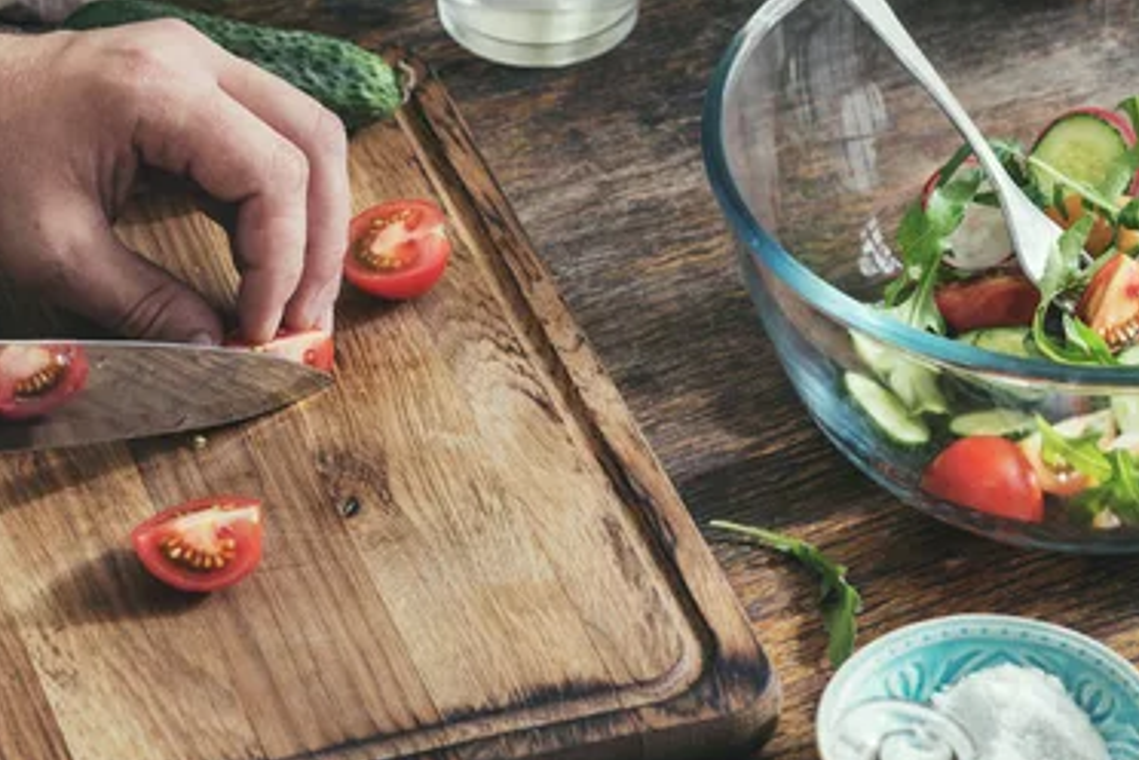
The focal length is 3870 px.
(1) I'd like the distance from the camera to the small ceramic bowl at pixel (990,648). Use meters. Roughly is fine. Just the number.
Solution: 1.2
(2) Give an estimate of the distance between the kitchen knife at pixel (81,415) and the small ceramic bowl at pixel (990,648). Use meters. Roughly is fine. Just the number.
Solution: 0.3
